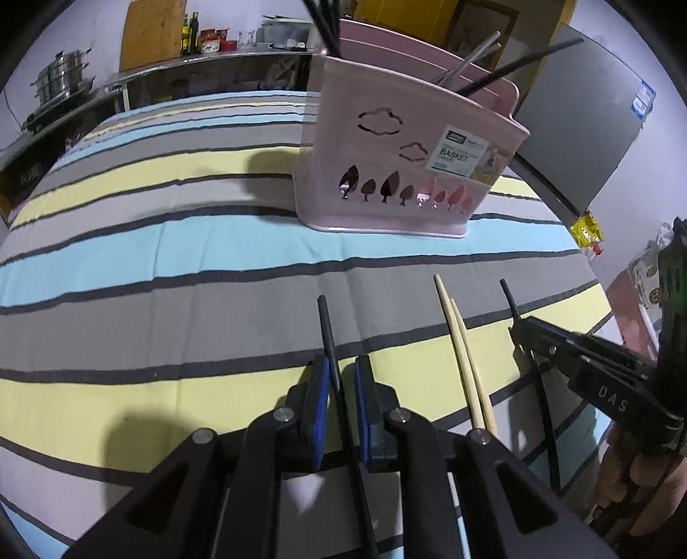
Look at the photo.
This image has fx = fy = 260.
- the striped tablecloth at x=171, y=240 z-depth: 139 mm.
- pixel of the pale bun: No pale bun in this image.
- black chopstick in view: True.
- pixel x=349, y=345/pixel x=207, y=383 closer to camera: Pixel x=207, y=383.
